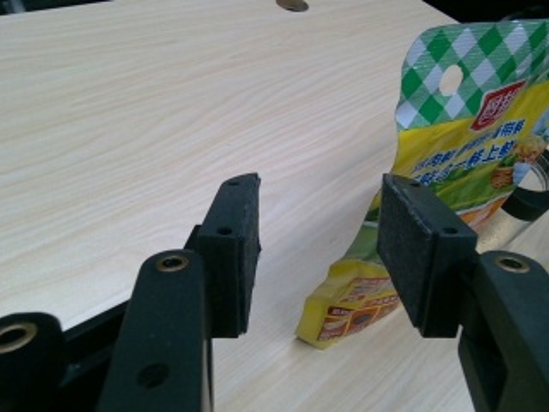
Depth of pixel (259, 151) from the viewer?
34.4 cm
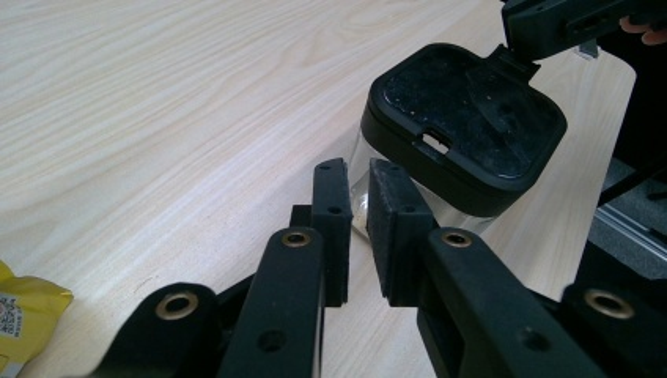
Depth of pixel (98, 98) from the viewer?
22.6 cm
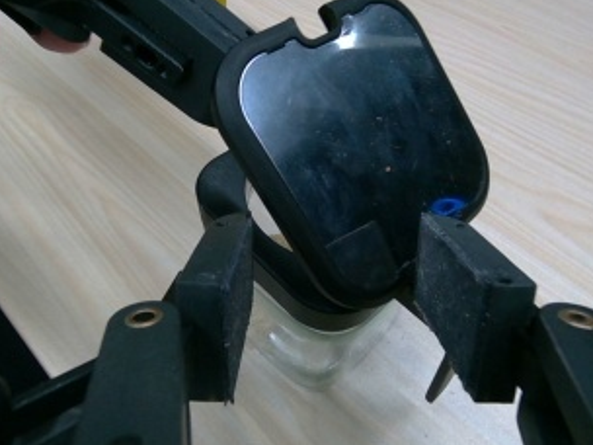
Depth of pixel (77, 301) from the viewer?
20.1 cm
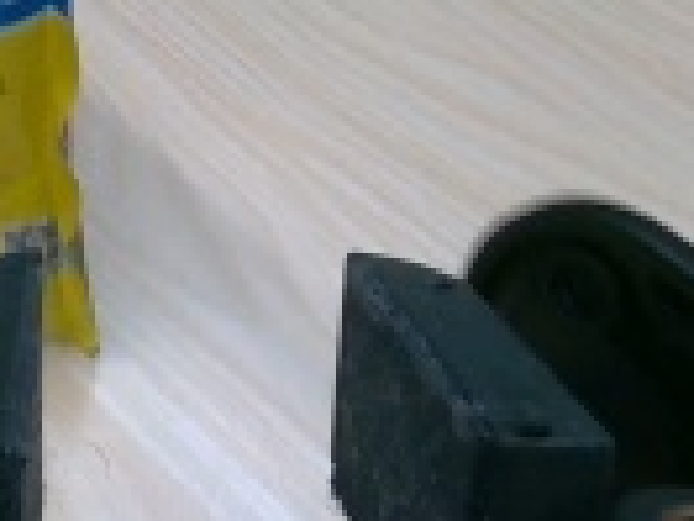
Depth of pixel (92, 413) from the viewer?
28.7 cm
